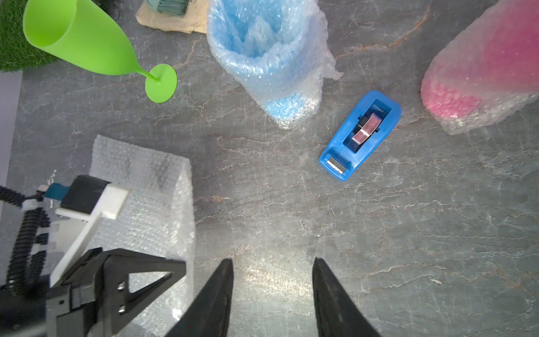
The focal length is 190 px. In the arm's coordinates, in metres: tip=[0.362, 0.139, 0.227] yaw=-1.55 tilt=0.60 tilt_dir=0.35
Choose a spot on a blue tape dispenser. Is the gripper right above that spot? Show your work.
Blue tape dispenser: at (373, 118)
Where the gripper would land: (300, 211)
Error right in the image: about 0.096 m
Error up in the image: about 0.119 m
Image right, in the arm's axes = (cos(yaw), sin(yaw)) = (cos(-1.55), sin(-1.55)) = (0.021, -1.000)
Image up, in the arm's axes = (-sin(yaw), cos(yaw)) = (1.000, 0.021)
Move = error right * image right + error up * image up = 0.096 * (0.021, -1.000) + 0.119 * (1.000, 0.021) = (0.121, -0.094) m
Target = tip + move = (0.362, 0.139) + (0.121, -0.094) = (0.483, 0.045) m
Distance to move = sqrt(0.121^2 + (-0.094)^2) = 0.153 m
Lined up (within 0.02 m)? 0.153 >= 0.02, so no
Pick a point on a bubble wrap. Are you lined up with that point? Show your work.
Bubble wrap: at (266, 36)
Where the gripper would land: (300, 211)
Error right in the image: about -0.021 m
Error up in the image: about 0.175 m
Image right, in the arm's axes = (cos(yaw), sin(yaw)) = (cos(-1.55), sin(-1.55)) = (0.021, -1.000)
Image up, in the arm's axes = (-sin(yaw), cos(yaw)) = (1.000, 0.021)
Move = error right * image right + error up * image up = -0.021 * (0.021, -1.000) + 0.175 * (1.000, 0.021) = (0.175, 0.025) m
Target = tip + move = (0.362, 0.139) + (0.175, 0.025) = (0.537, 0.164) m
Distance to move = sqrt(0.175^2 + 0.025^2) = 0.177 m
Lined up (within 0.02 m)? 0.177 >= 0.02, so no
